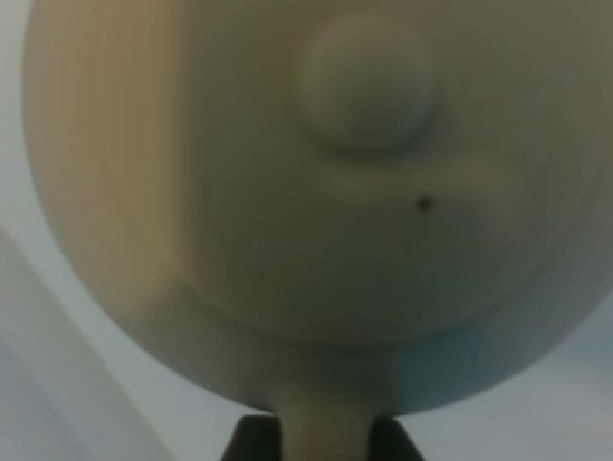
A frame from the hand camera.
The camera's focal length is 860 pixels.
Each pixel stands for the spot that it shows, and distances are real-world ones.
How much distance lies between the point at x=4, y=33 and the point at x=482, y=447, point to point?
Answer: Around 19.5cm, point to point.
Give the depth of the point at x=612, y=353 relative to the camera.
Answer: Maybe 21.2cm.
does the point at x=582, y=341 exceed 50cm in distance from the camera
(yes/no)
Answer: no
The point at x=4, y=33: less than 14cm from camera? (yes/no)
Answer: no
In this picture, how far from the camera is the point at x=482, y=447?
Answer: Around 25.2cm.
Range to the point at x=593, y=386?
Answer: It's roughly 22.0cm from the lens.
